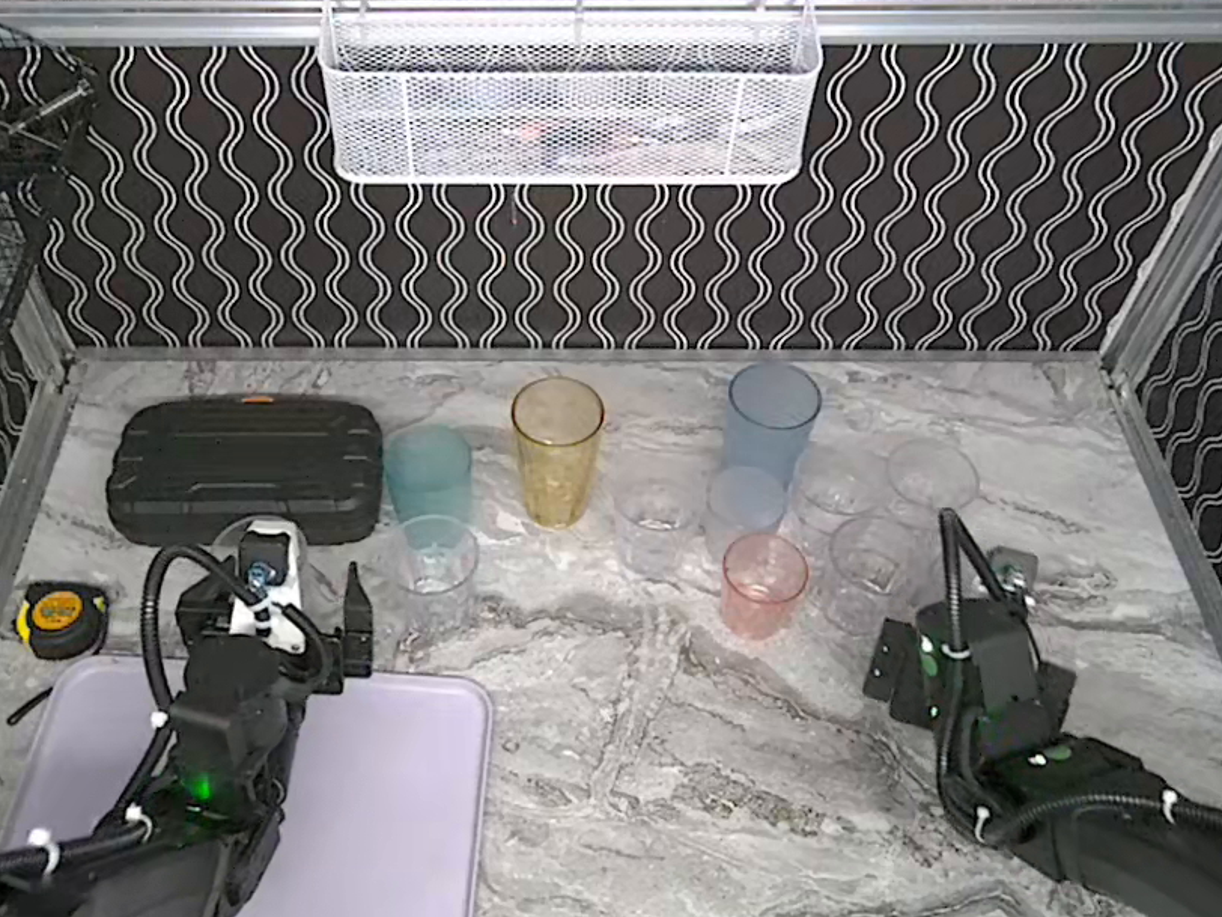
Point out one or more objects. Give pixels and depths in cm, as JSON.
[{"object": "clear plain glass", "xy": [659, 506], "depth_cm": 107.5}, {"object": "tall yellow plastic cup", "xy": [557, 426], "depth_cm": 99.6}, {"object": "tall blue plastic cup", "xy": [772, 407], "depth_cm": 99.4}]
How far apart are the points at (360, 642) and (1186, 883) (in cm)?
52.7
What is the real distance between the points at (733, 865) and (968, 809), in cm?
25.7
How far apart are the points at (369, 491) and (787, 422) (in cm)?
38.5
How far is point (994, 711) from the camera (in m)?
0.689
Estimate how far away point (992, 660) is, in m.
0.680
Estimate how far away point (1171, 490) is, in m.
1.181
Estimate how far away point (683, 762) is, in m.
0.937
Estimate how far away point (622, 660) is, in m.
0.997
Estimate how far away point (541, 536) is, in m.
1.076
